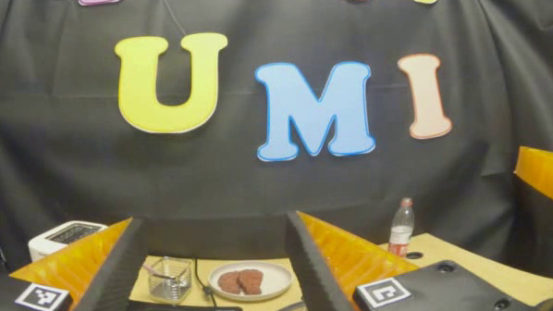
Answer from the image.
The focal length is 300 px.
> Compute the depth of the point at x=190, y=147 in camera coordinates. I need it in millimeters. Roughly is fine.
The point at x=190, y=147 is at a depth of 810 mm.
> Is the point at x=93, y=112 at less than 500 mm from the camera? Yes or no?
no
> Depth of the point at x=334, y=242 from the viewer in millimeters? Roughly is fine.
The camera sees the point at x=334, y=242 at a depth of 136 mm.
> What's the depth of the point at x=175, y=140 in this frame in millimeters? Roughly is fine.
From the look of it, the point at x=175, y=140 is 796 mm from the camera.
